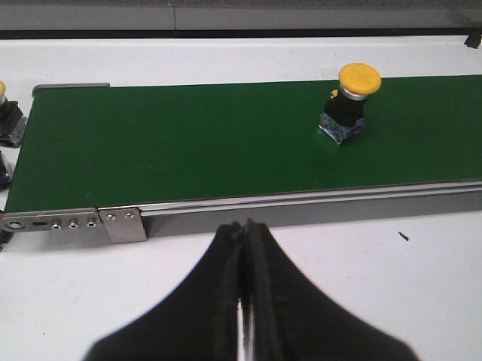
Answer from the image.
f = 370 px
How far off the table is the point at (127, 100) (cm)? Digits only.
6.8
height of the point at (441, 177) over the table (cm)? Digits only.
7.1
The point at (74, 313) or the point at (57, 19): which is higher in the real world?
point at (57, 19)
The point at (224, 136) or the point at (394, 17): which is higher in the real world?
point at (224, 136)
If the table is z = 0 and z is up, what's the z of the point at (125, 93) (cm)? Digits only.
6.8
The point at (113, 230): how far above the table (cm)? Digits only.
3.2
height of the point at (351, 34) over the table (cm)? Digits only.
0.0
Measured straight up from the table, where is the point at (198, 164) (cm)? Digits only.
6.8
